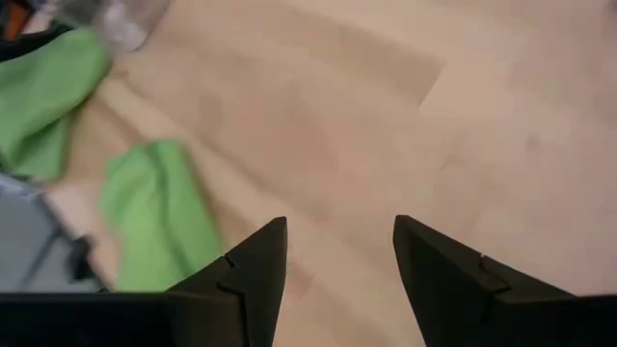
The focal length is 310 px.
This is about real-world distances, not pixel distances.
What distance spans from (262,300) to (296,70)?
0.316 m

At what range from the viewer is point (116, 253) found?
1.319 feet

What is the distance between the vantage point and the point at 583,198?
0.231 m

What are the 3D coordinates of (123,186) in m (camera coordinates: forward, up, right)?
(0.383, -0.015, -0.230)

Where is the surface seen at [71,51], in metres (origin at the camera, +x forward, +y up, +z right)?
(0.465, 0.185, -0.358)

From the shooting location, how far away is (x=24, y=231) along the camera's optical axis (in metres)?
0.486

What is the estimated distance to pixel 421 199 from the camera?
0.906ft

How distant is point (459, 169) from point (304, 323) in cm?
20.1

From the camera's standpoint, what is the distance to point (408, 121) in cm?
29.3

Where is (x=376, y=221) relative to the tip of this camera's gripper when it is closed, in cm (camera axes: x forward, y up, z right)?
(17.9, -2.4, 5.1)

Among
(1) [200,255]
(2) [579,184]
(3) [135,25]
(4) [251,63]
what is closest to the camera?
(2) [579,184]

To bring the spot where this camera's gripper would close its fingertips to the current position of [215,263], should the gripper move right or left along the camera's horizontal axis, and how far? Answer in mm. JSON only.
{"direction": "left", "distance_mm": 32}

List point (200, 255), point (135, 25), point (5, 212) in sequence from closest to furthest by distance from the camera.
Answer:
point (200, 255) → point (135, 25) → point (5, 212)

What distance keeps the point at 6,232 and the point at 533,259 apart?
719 mm

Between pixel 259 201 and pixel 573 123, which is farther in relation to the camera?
pixel 259 201

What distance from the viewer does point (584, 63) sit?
0.247 meters

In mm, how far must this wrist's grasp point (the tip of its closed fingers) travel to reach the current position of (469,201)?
196

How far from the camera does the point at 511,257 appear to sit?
0.794 ft

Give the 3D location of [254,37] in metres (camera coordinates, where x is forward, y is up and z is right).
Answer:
(0.385, 0.171, -0.069)

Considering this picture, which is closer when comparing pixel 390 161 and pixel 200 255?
pixel 390 161

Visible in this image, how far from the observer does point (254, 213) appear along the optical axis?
34.0cm

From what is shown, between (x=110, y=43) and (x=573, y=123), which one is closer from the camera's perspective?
(x=573, y=123)

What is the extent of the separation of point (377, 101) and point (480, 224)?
14.5 cm

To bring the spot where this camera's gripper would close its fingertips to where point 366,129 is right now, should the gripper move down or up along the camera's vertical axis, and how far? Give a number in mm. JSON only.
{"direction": "up", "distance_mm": 63}

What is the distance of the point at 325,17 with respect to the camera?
35.0 cm

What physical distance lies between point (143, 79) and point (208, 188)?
8.40 inches

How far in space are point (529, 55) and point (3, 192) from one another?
75.4 cm
